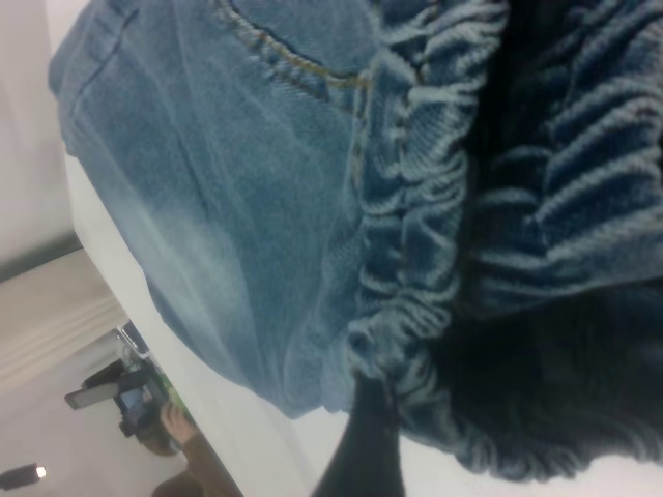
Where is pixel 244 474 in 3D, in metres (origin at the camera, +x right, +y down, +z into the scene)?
(-0.105, 0.282, 0.817)

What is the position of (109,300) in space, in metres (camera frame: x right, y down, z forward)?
(-0.363, 0.075, 1.058)

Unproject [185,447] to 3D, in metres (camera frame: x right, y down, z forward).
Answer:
(-0.431, 0.589, 1.943)

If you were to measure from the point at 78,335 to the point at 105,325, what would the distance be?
50mm

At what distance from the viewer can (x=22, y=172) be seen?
74.3 centimetres

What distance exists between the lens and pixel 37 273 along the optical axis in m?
1.020

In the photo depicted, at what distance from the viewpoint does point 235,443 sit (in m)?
0.755

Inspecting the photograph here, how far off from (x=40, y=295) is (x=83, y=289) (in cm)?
6.3

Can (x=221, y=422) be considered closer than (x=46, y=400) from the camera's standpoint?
Yes

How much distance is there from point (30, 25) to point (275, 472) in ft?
1.526

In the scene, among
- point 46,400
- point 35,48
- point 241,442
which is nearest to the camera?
point 35,48

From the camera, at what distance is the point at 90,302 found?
1042 mm

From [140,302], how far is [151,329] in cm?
5.5

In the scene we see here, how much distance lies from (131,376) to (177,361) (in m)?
1.653

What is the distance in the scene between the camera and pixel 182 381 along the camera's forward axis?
84.4 centimetres

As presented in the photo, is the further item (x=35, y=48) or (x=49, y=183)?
(x=49, y=183)

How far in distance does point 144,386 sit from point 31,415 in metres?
1.196

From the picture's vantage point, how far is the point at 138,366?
226.0 centimetres

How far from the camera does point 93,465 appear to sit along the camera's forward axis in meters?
3.223

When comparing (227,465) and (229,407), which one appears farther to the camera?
(227,465)

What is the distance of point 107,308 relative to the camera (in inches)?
41.78

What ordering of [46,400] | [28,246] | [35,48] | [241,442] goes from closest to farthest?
[35,48]
[241,442]
[28,246]
[46,400]

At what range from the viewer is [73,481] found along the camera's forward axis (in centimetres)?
317.5
